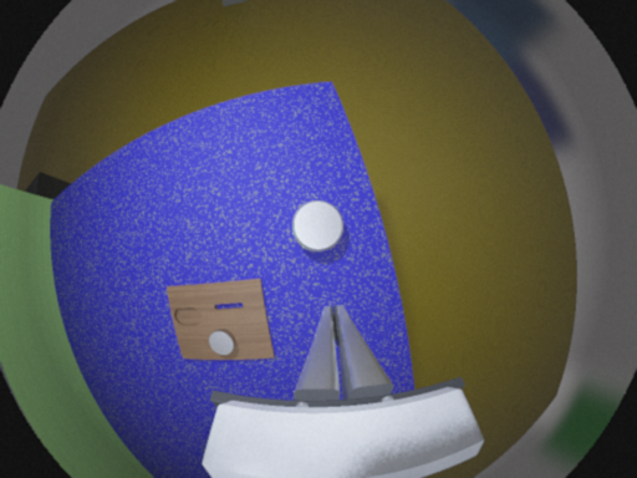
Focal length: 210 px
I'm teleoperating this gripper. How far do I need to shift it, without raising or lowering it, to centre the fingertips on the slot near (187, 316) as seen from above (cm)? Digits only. 24.9
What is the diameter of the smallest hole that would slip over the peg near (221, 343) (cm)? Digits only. 4.7
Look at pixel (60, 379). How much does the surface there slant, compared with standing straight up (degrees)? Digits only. 0
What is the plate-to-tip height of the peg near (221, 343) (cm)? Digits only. 1.7
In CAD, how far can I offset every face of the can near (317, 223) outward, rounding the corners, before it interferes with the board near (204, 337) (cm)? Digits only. 9.0
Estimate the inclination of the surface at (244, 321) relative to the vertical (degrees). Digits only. 90
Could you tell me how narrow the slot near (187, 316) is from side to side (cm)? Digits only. 3.5
